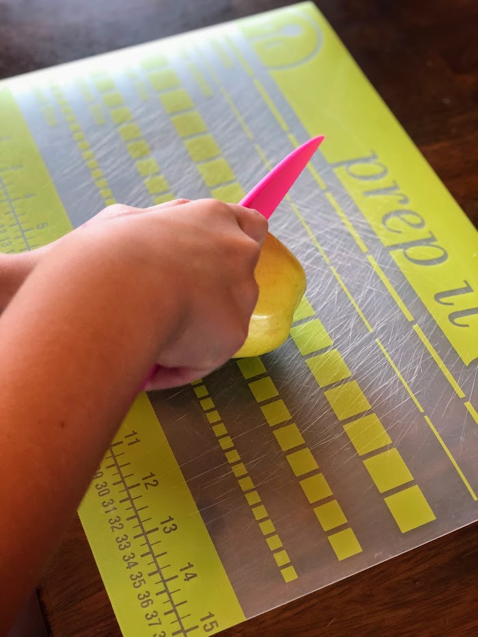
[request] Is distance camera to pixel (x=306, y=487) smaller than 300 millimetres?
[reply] no
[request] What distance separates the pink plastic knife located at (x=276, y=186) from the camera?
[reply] 526 millimetres
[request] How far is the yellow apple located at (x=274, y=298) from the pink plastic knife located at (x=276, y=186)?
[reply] 62 millimetres
